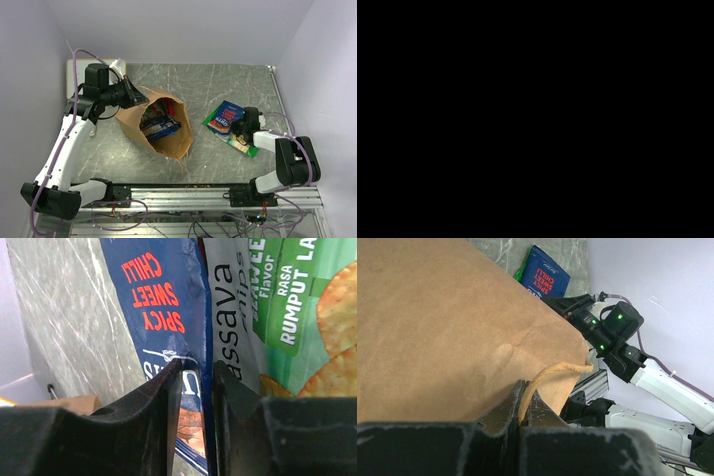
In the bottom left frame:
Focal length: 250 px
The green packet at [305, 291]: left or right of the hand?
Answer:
right
